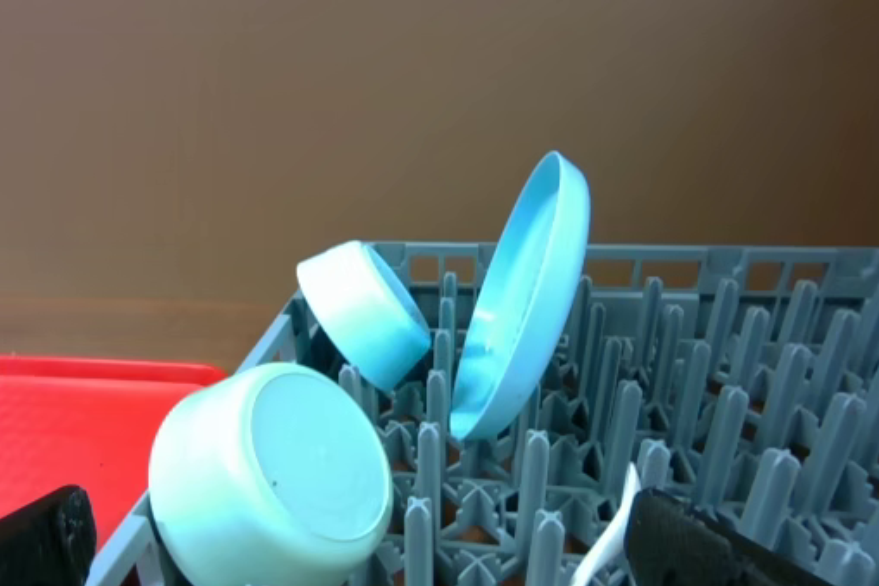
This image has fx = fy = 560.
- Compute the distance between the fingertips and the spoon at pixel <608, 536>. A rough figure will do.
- 19 cm
